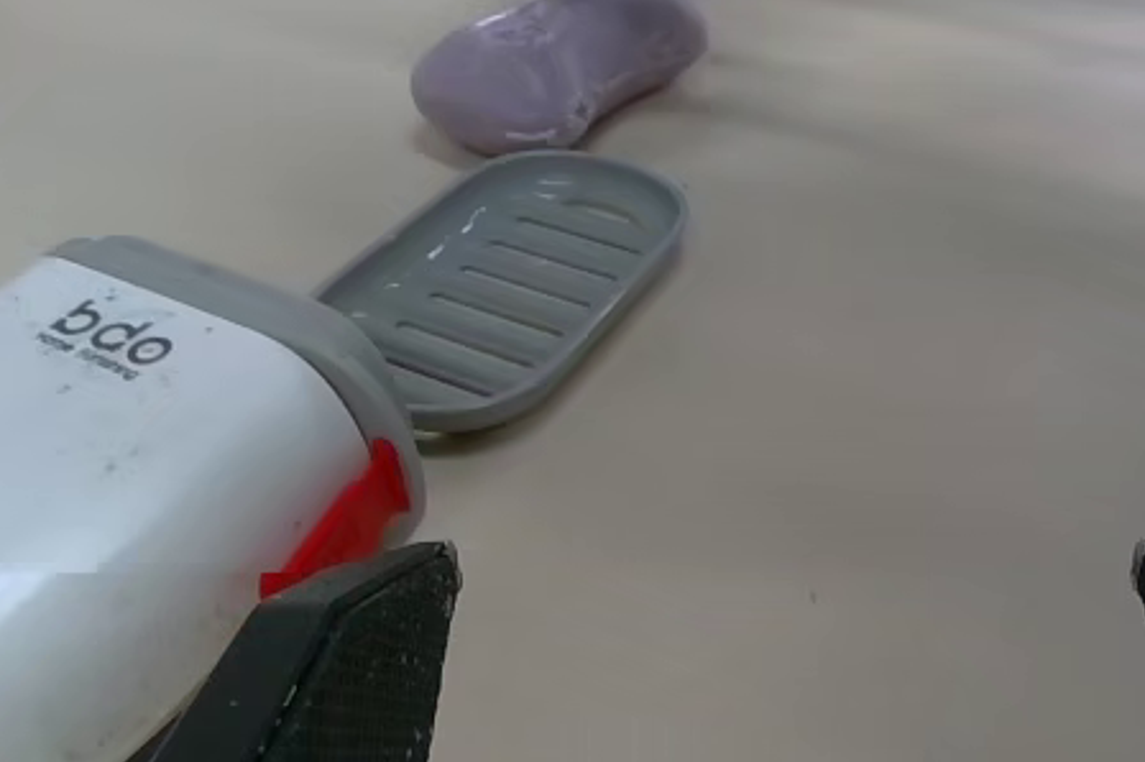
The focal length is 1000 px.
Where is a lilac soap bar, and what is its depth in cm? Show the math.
Location: (532, 75)
Endpoints: (531, 4), (590, 126)
Apparent size = sqrt((590 - 531)**2 + (126 - 4)**2) = 136 px
True size ~ 3.4 cm
Depth = focal length * true size / apparent size = 1000 * 3.4 / 136 = 25.0 cm
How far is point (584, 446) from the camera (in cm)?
18.6
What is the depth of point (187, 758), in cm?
6.2
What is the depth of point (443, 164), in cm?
24.2
